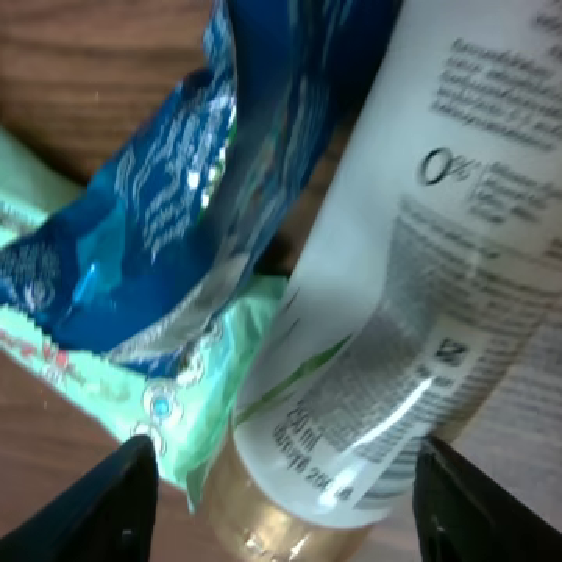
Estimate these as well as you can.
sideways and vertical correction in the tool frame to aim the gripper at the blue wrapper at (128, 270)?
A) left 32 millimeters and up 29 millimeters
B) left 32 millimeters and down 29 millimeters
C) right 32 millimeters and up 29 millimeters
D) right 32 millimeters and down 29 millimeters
A
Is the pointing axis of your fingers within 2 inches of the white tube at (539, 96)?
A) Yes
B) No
B
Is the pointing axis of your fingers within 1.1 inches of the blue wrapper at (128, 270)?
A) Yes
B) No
B
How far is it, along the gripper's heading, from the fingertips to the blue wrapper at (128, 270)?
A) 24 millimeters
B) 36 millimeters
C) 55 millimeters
A
